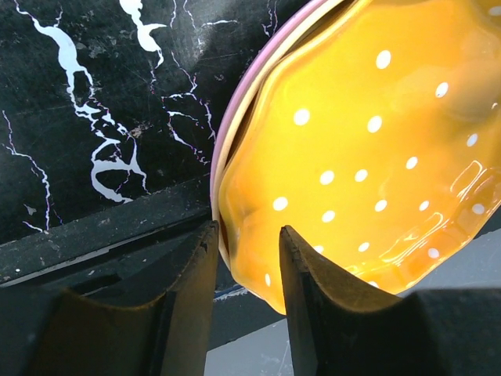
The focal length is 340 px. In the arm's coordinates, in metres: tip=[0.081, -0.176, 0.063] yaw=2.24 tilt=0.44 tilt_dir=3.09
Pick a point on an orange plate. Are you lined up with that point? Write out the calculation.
Orange plate: pixel (395, 121)
Spot straight below the gripper: (241, 219)
Offset right in the picture ≈ 0.084 m
Offset up in the picture ≈ 0.034 m
Picture right, in the arm's axes = (cos(yaw), sin(yaw)) = (cos(2.24), sin(2.24)) = (-0.620, 0.784)
Picture up, in the arm's axes = (-sin(yaw), cos(yaw)) = (-0.784, -0.620)
Move = offset right * picture right + offset up * picture up = 0.084 * (-0.620, 0.784) + 0.034 * (-0.784, -0.620) = (-0.079, 0.045) m
Goal = tip + move = (0.081, -0.176) + (-0.079, 0.045) = (0.002, -0.131) m
Distance to move = sqrt((-0.079)^2 + 0.045^2) = 0.091 m
Lined up (within 0.02 m)? 0.091 >= 0.02, so no
